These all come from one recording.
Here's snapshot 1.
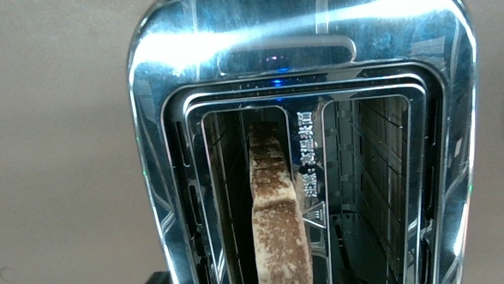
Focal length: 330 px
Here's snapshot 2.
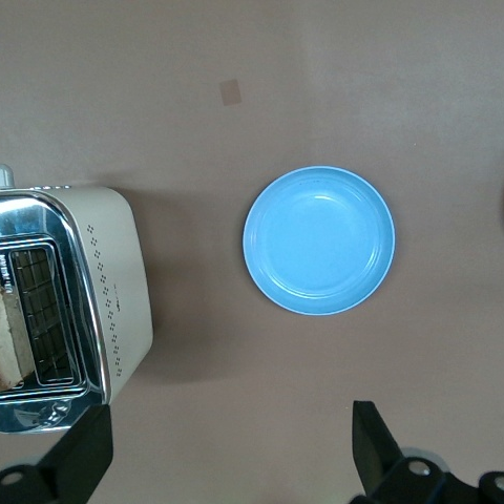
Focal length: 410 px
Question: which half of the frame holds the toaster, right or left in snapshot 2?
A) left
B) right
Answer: A)

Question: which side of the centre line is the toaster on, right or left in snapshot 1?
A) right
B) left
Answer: A)

